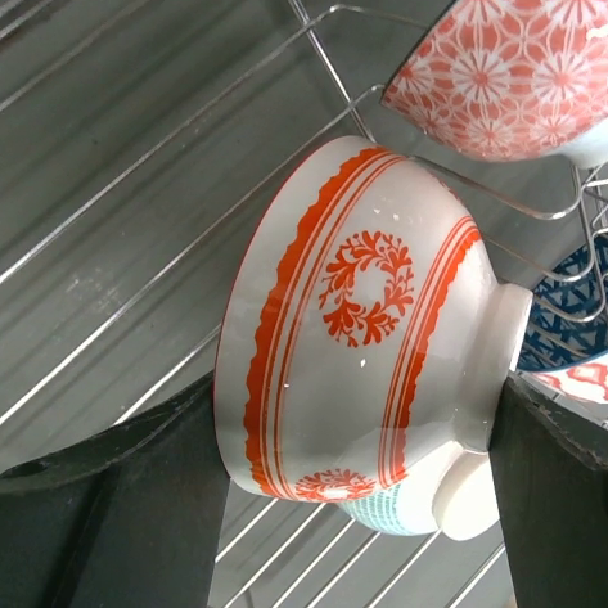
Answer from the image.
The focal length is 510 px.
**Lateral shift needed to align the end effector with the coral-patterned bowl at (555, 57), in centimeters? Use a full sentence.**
Centering the tool tip on the coral-patterned bowl at (555, 57) calls for a sideways translation of 4.4 cm right.

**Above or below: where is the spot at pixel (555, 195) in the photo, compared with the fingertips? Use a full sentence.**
The spot at pixel (555, 195) appears above the fingertips in the photo.

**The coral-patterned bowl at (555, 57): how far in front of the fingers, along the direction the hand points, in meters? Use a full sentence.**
Along the gripper's pointing direction, the coral-patterned bowl at (555, 57) lies ahead of the fingertips by 0.032 m.

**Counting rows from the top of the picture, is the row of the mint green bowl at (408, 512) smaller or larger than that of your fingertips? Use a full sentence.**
The row number is larger for the mint green bowl at (408, 512).

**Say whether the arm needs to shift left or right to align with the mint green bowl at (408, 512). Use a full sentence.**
The lateral correction needed for the mint green bowl at (408, 512) is to the right.

